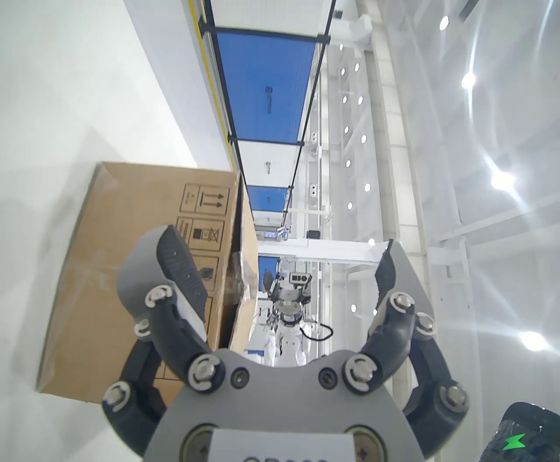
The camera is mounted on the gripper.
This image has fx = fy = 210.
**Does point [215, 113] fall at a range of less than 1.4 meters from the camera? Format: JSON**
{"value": false}

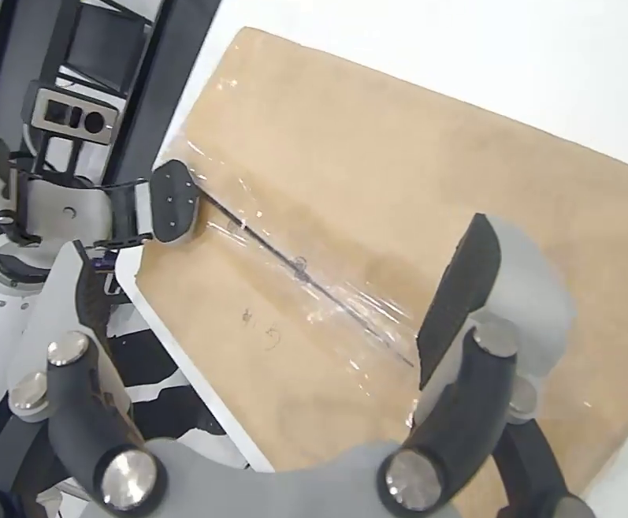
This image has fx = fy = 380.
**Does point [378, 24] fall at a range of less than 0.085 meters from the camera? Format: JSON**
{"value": false}

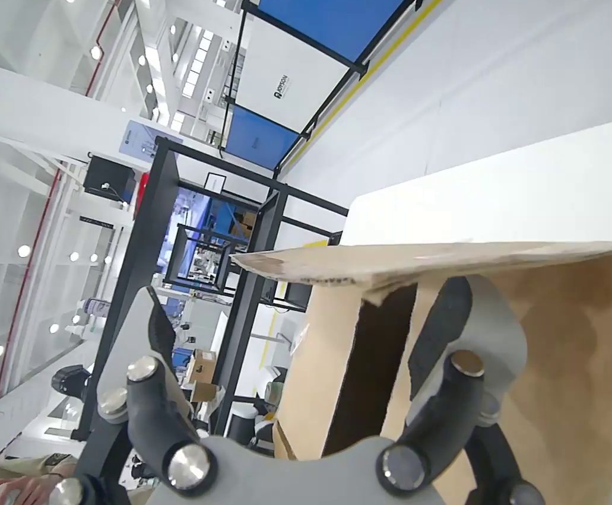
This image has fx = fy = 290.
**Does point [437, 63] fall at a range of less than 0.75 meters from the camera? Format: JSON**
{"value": false}

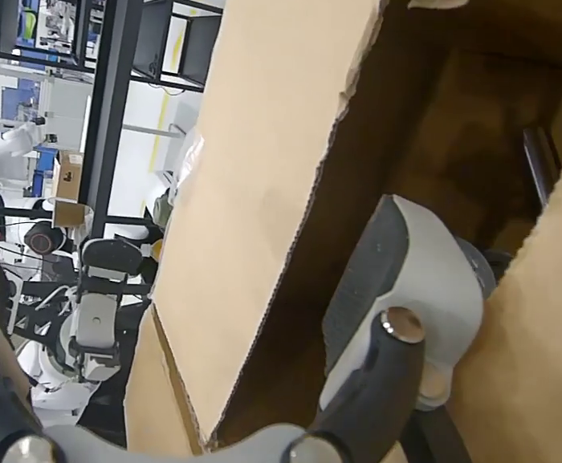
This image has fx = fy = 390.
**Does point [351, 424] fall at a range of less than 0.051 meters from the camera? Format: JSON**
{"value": false}

